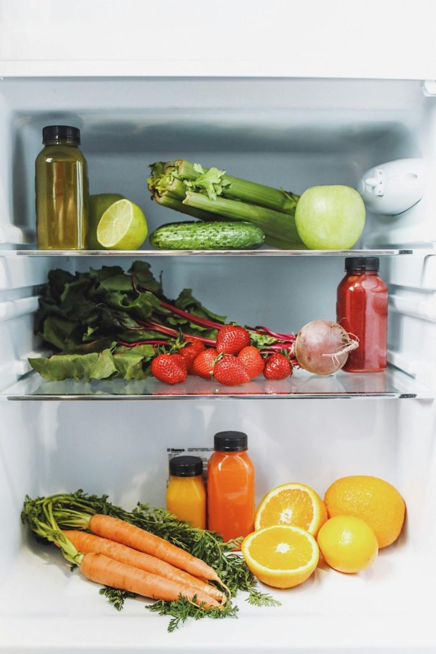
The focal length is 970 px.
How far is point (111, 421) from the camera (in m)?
1.271
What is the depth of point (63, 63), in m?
1.075
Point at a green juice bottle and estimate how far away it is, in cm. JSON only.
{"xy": [61, 190], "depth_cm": 114.5}
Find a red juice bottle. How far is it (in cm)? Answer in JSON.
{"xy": [363, 314], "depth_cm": 118.8}
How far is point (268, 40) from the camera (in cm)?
108.2
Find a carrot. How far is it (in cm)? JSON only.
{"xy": [138, 561], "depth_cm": 115.6}
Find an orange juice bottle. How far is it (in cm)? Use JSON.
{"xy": [230, 486], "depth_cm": 120.9}
